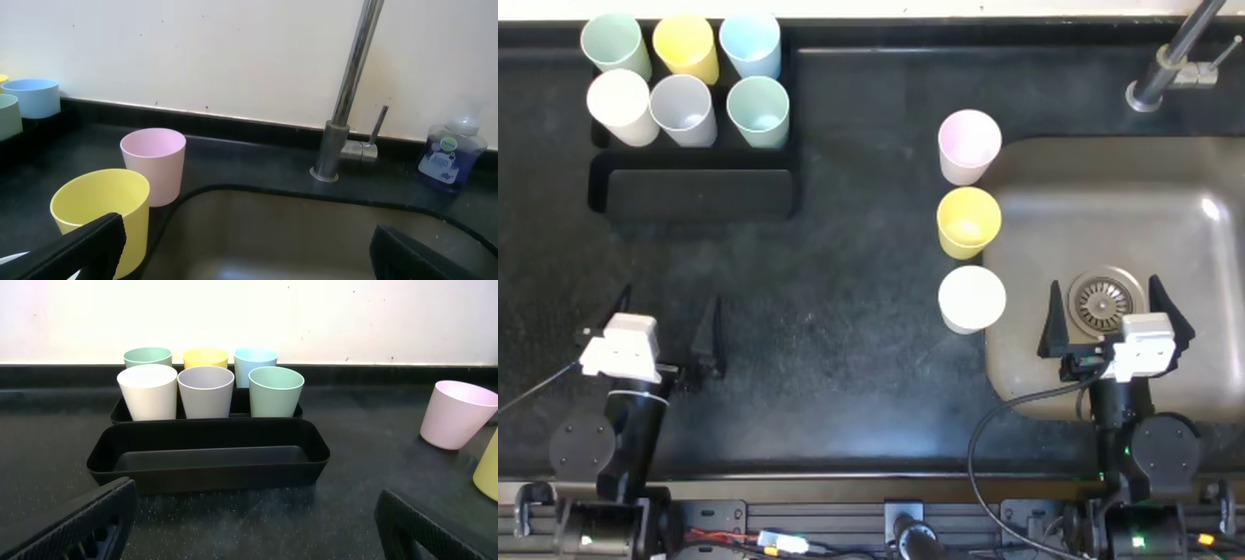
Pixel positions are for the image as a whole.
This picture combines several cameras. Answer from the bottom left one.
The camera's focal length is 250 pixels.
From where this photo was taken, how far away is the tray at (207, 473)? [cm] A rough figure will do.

about 26 cm

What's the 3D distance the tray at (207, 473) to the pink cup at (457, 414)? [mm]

about 337 mm

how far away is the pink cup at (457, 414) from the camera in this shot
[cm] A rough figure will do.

about 33 cm

